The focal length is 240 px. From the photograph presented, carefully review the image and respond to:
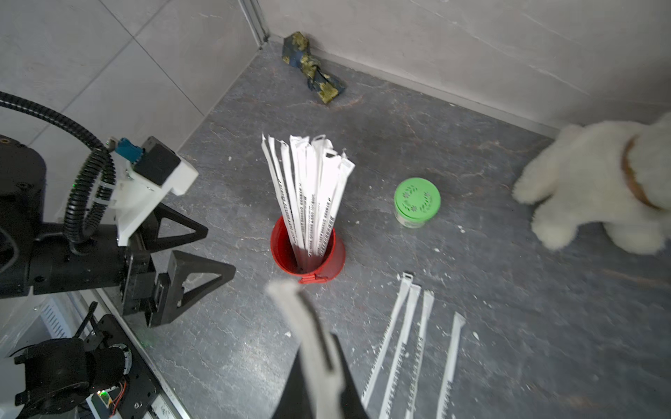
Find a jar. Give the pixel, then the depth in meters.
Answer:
[418,199], 0.368 meters

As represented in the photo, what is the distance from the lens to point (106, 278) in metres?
0.22

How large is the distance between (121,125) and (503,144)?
79.7 cm

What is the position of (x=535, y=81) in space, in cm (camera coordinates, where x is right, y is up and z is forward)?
(34.3, 19.3, 37.8)

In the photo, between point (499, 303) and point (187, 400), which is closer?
point (499, 303)

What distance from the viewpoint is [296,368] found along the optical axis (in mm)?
74

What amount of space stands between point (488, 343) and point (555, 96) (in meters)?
0.38

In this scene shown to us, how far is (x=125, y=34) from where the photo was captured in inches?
18.74

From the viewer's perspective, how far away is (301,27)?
589 mm

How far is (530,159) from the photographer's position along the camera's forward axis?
39.6 centimetres

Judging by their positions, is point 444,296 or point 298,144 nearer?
point 298,144

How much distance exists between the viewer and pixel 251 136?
553 millimetres

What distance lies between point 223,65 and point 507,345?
83.7 centimetres

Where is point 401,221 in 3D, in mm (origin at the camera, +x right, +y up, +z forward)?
(132, -19, 399)

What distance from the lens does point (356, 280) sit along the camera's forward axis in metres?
0.40

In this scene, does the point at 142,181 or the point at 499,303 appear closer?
the point at 142,181

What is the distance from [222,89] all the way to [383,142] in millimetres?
509

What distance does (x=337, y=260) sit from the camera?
36.1cm

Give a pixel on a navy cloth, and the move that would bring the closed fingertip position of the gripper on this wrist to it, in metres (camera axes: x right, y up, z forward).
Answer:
[312,68], offset (-0.024, 0.344, 0.427)
